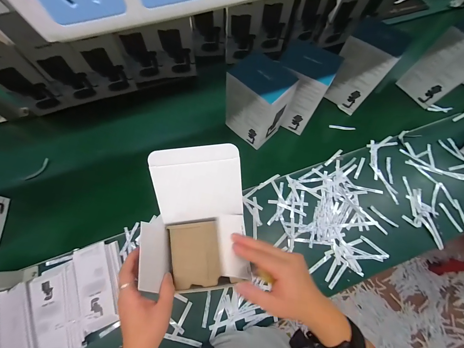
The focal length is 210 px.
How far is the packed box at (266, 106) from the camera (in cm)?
63.4
